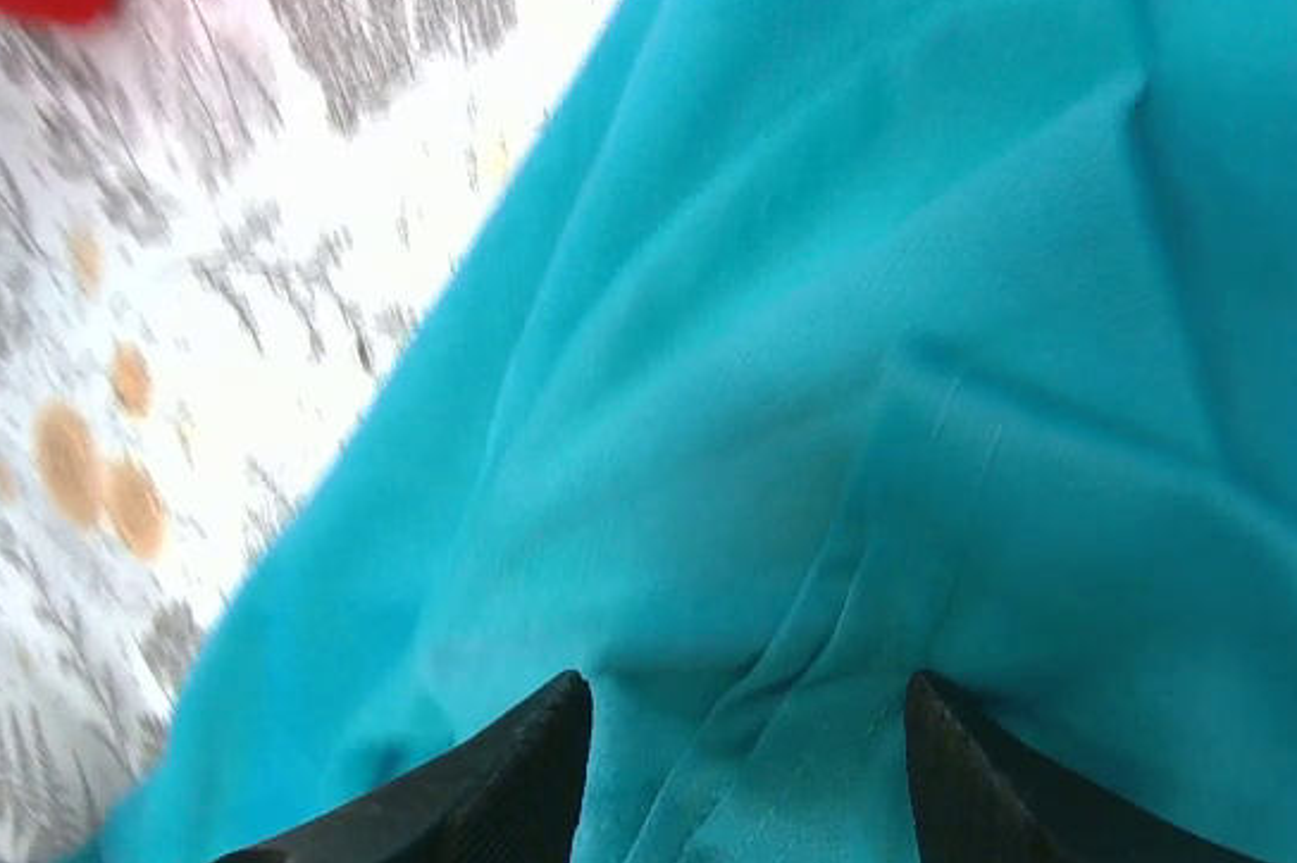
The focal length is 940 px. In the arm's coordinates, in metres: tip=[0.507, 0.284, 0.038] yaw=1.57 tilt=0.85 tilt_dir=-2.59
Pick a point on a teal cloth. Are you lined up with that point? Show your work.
Teal cloth: pixel (1035, 344)
Where the gripper would land if it went straight down: (764, 679)
Gap right in the image ≈ 0.040 m
Gap up in the image ≈ 0.052 m
Image right, in the arm's axes = (cos(yaw), sin(yaw)) = (cos(1.57), sin(1.57)) = (0.001, 1.000)
Image up, in the arm's axes = (-sin(yaw), cos(yaw)) = (-1.000, 0.001)
Move = gap right · image right + gap up · image up = 0.040 · (0.001, 1.000) + 0.052 · (-1.000, 0.001) = (-0.052, 0.040) m
Goal = tip + move = (0.507, 0.284) + (-0.052, 0.040) = (0.455, 0.324) m
Length of the move = √((-0.052)² + 0.040²) = 0.066 m
Lined up (within 0.02 m)? 0.066 ≥ 0.02, so no
